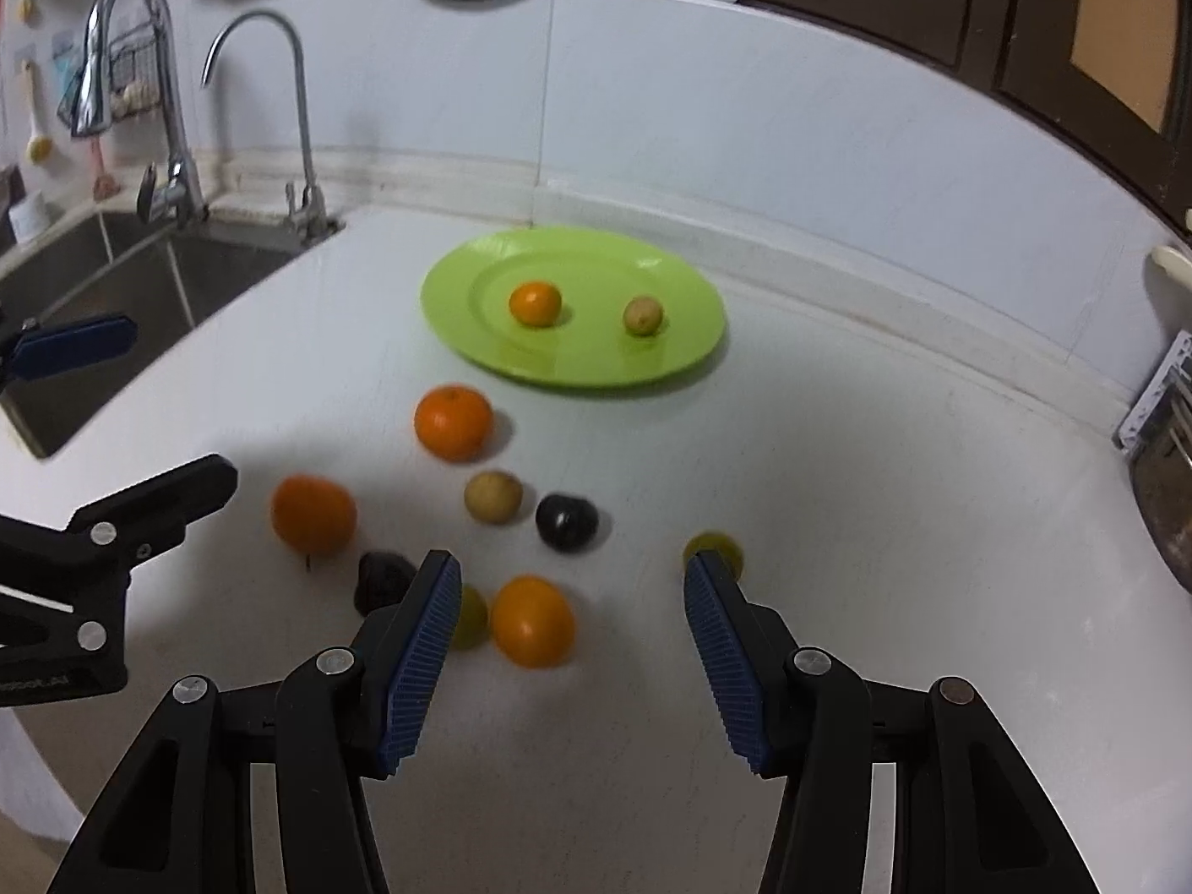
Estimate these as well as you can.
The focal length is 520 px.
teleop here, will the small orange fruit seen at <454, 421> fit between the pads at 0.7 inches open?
no
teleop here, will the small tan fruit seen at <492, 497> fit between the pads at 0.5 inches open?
no
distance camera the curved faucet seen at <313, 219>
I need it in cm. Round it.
46
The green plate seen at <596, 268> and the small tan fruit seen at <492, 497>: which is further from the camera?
green plate
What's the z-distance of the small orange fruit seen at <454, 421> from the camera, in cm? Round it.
25
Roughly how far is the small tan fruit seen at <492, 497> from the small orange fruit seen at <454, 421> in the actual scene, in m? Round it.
0.04
